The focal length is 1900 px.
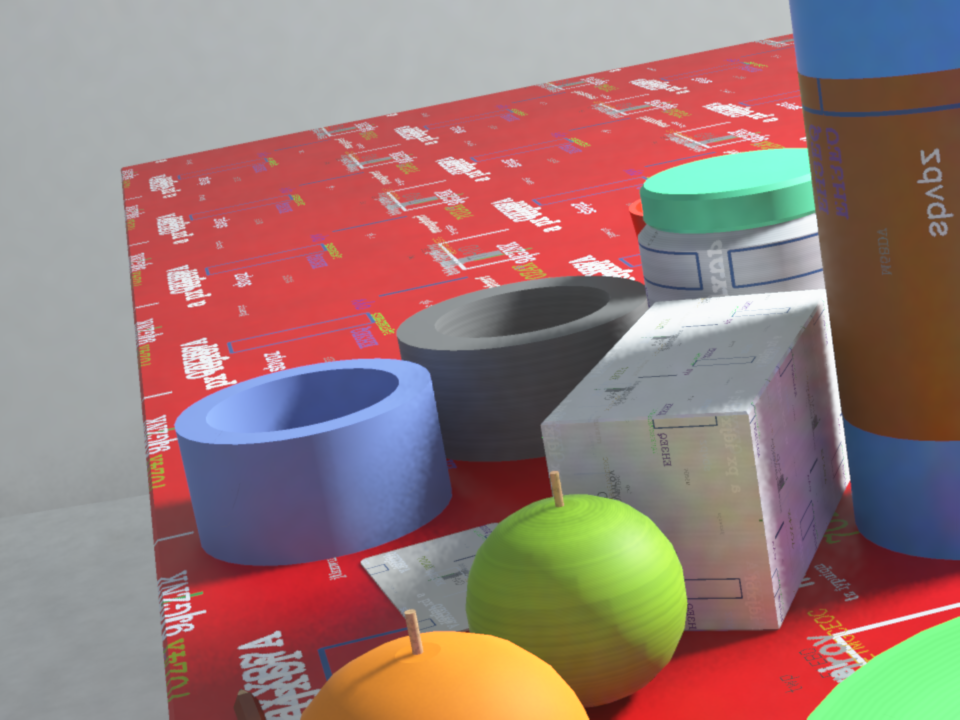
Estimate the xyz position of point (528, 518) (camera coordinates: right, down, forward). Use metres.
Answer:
(0.014, 0.045, 0.536)

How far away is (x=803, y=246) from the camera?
0.687 meters

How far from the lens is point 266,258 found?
1.265 m

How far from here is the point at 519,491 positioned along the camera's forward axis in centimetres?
73.3

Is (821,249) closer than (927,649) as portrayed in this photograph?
No

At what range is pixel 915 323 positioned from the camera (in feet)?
1.909

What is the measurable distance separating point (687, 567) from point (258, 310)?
58.3cm

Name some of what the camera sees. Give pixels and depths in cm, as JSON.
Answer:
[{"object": "box", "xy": [717, 444], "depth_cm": 56.0}]

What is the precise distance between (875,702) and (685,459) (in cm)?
10.7

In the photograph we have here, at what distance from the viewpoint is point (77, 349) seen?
332.3cm

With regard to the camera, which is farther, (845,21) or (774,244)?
(774,244)

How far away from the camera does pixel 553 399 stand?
0.762 metres

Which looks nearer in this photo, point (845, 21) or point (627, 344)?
point (845, 21)

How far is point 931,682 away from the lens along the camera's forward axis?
0.494 meters

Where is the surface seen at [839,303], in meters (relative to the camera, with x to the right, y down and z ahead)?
(0.115, -0.018, 0.606)

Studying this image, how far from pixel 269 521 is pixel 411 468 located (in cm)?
5.6

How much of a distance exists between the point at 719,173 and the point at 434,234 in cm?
54.0

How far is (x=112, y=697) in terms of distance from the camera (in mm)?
2555
